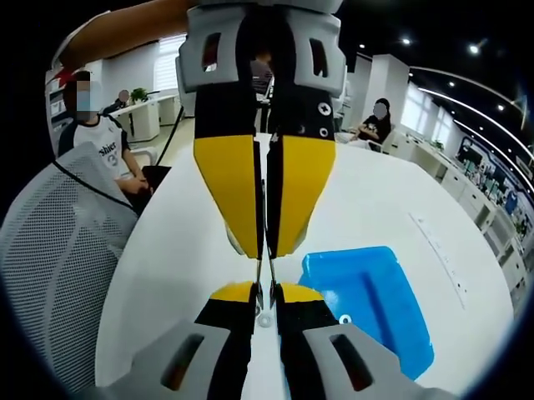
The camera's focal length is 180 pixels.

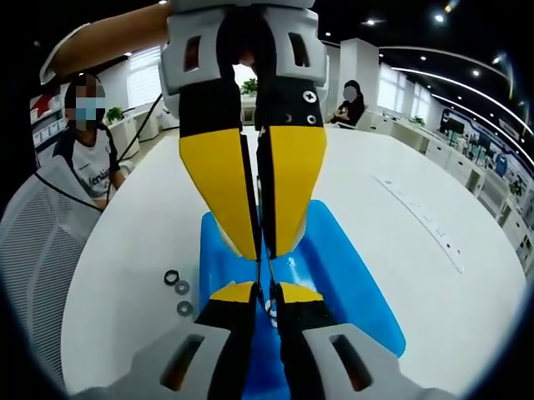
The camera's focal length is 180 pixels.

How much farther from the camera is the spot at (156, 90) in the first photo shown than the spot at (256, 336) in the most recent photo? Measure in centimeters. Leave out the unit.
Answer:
306.2
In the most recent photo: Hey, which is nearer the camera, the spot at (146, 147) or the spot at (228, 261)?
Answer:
spot at (228, 261)
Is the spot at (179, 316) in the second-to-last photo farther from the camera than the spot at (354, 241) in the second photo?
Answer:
no
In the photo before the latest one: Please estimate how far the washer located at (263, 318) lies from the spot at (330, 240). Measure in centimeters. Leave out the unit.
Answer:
15.3
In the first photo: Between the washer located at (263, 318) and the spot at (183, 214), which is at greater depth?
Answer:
spot at (183, 214)
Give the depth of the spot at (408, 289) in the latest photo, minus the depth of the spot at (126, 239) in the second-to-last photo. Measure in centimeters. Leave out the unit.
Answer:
-6.6
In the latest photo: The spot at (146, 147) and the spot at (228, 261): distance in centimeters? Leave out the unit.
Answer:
379.4
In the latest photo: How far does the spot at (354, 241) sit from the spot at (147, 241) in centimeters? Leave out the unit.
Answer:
26.5
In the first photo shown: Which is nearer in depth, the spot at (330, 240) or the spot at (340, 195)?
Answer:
spot at (330, 240)
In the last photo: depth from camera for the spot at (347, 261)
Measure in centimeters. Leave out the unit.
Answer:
13.2
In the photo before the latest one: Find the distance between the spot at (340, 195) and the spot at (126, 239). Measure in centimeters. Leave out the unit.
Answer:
41.2
